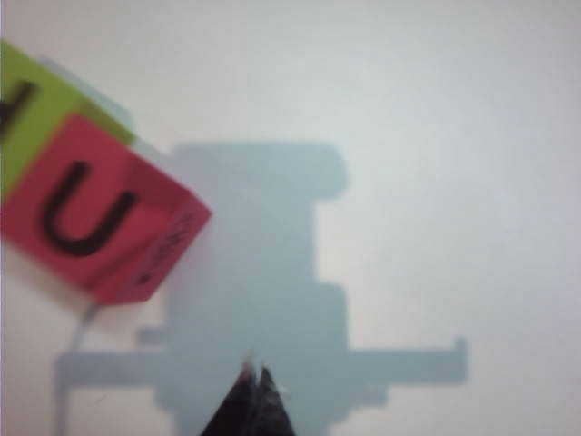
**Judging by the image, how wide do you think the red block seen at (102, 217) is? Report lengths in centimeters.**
6.6cm

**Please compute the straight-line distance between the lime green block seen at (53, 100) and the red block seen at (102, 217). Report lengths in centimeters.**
4.6cm

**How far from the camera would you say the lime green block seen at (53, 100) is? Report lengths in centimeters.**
14.6cm

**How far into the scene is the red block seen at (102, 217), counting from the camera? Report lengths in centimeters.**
14.3cm

